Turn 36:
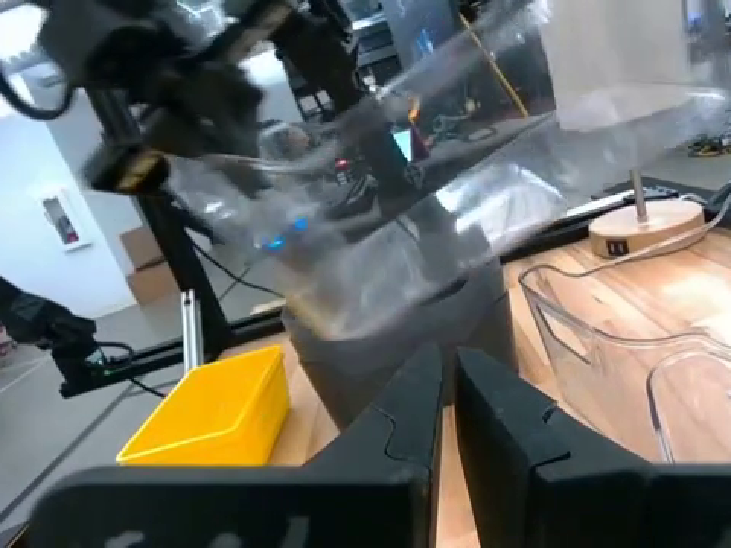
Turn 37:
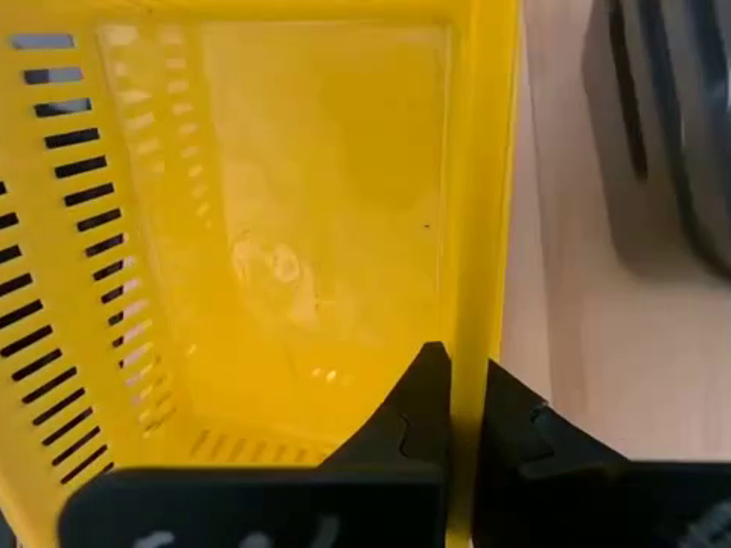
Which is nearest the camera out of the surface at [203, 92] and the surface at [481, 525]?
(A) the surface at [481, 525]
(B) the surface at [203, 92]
A
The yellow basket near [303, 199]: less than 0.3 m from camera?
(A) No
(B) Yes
B
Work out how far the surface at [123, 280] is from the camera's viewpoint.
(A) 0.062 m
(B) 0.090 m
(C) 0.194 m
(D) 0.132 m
C
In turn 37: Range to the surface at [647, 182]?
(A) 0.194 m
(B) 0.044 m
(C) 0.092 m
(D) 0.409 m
A
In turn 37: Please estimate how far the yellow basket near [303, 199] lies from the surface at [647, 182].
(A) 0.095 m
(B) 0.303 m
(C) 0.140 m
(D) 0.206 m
C
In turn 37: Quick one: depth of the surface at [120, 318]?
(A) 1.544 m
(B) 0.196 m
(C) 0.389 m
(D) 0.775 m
B
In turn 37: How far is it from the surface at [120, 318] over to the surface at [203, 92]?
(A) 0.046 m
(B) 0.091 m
B
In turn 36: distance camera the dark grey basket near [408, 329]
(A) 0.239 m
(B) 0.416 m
B
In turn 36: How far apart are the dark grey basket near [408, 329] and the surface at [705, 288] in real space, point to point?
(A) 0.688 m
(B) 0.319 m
B
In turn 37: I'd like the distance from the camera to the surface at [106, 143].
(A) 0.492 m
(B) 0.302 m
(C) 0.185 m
C
